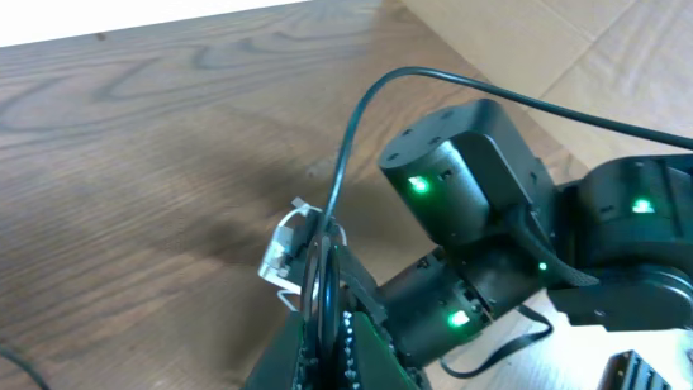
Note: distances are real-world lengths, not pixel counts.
Q1. Any idea how far point (497, 200) is from point (479, 367)?
A1. About 29.9 centimeters apart.

Q2. Any idea how far point (110, 266) is from point (143, 90)?
A2. About 23.0 centimeters apart.

Q3. Any idea how far point (133, 284) is from point (411, 341)?
A3. About 24.9 centimeters apart.

Q4. I'd like the distance from the camera to point (598, 99).
A4. 76.0 centimeters or so.

Q5. Camera distance of point (133, 284)?
A5. Roughly 35.2 centimeters.

Q6. what is distance of point (110, 266) to the camera
A6. 35.2 centimeters, roughly.

